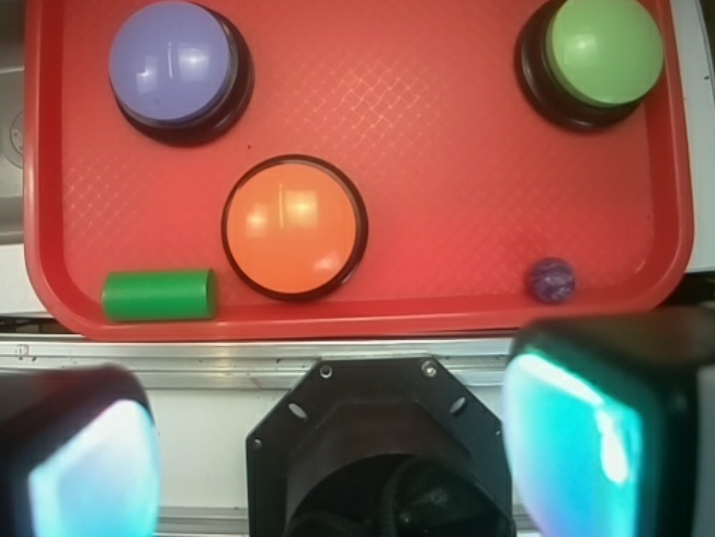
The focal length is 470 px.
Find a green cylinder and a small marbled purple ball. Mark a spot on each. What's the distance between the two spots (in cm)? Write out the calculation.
Green cylinder: at (160, 294), depth ≈ 26.7 cm
Small marbled purple ball: at (552, 282), depth ≈ 26.6 cm
Difference in the image plane ≈ 22.6 cm
Depth difference = 26.7 - 26.6 = 0.1 cm
Total distance = √(difference in the image plane² + depth difference²) = √(22.6² + 0.1²) = 22.6 cm
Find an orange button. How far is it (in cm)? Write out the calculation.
Pixel: (290, 225)
Opposite edges: (222, 227), (365, 227)
Size in the image = 365 - 222 = 143 px
Actual size ≈ 8.1 cm
Distance from the camera = focal length × actual size / size in the image = 470 × 8.1 / 143 = 26.6 cm
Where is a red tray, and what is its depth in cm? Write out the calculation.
Pixel: (443, 94)
Opposite edges: (26, 111), (683, 111)
Size in the image = 683 - 26 = 657 px
Actual size ≈ 41.1 cm
Distance from the camera = focal length × actual size / size in the image = 470 × 41.1 / 657 = 29.4 cm
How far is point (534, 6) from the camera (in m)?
0.295
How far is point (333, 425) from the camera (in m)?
0.257
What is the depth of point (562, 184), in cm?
29.2
